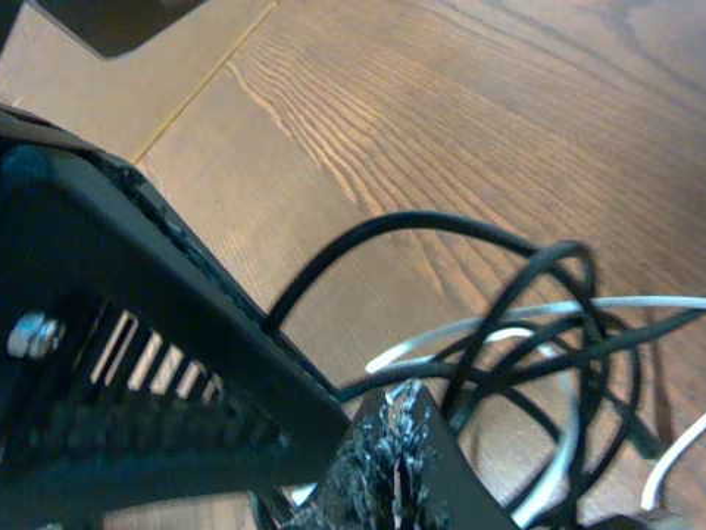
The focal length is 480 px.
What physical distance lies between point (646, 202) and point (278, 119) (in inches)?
16.66

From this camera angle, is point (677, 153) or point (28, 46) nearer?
point (677, 153)

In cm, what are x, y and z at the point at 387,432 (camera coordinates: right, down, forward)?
(0.6, 2.8, 8.0)

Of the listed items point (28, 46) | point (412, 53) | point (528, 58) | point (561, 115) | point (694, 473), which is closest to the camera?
point (694, 473)

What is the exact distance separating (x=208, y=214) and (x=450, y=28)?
13.42 inches

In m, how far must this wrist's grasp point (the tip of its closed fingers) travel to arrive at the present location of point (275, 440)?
0.022

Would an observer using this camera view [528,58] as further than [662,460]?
Yes

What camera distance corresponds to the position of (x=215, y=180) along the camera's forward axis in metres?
0.606

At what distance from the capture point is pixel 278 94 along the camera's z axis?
0.605 metres

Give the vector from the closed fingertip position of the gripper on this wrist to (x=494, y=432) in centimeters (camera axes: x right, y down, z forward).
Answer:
(7.8, 6.4, 18.2)

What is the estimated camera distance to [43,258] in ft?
0.224

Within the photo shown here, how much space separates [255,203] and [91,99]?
367 millimetres

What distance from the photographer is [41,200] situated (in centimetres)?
6.6

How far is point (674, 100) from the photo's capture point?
0.296 m

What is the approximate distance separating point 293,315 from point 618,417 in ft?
0.867

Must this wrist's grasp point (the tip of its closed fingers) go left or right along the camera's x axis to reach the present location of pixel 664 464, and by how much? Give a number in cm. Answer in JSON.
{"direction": "right", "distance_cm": 14.6}

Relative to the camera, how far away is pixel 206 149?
2.160 ft

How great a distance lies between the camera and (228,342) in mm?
87

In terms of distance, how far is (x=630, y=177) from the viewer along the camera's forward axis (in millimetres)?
292

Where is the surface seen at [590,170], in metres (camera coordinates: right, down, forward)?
(0.160, -0.064, 0.311)

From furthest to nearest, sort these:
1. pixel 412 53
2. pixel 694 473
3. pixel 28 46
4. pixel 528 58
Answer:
pixel 28 46
pixel 412 53
pixel 528 58
pixel 694 473

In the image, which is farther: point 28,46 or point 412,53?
point 28,46

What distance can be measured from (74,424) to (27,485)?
10 mm

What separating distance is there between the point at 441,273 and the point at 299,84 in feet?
1.160

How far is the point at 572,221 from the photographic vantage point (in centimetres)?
30.4

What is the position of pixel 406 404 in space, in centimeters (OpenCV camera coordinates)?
(0.9, 2.3, 8.0)

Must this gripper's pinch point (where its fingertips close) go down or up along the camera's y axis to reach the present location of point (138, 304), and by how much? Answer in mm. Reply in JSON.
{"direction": "up", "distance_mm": 28}
